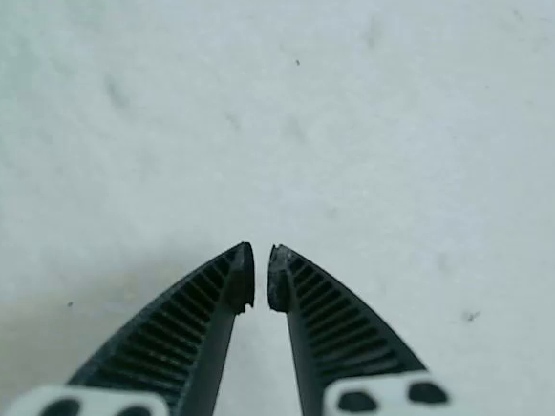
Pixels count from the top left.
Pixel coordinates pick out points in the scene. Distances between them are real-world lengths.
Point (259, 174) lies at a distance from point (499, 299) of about 10cm.
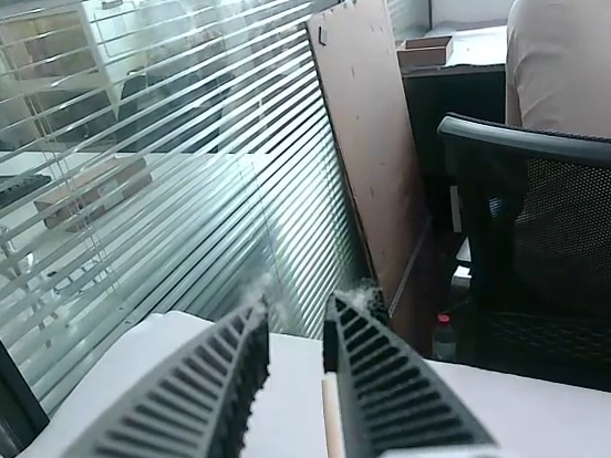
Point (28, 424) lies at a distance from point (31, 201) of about 21cm.
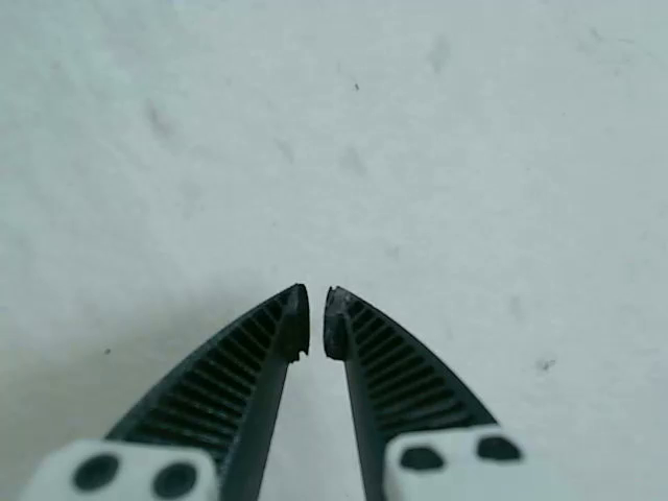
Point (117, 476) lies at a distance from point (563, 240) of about 16cm.
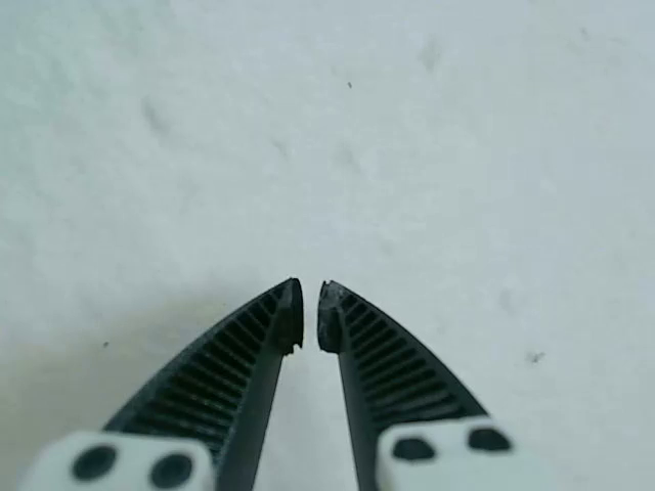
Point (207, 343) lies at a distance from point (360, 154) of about 9cm.
